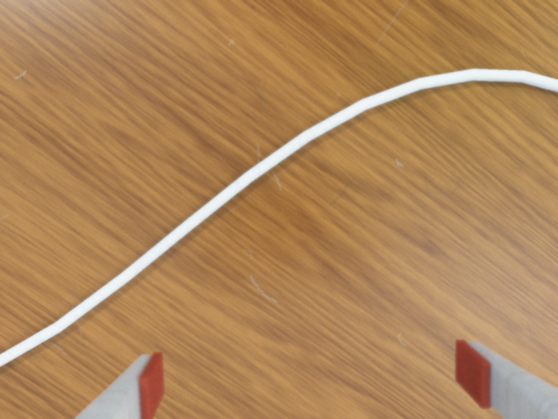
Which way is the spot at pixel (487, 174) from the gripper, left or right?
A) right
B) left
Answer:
A
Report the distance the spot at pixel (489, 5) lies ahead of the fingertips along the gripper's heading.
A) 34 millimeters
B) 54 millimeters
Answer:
B
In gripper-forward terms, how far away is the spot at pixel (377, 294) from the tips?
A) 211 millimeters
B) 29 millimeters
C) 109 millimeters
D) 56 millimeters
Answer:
D
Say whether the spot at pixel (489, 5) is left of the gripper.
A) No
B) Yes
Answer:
A
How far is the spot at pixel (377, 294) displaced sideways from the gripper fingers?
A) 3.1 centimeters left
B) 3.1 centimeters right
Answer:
B
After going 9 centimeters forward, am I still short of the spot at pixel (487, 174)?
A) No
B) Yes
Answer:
A
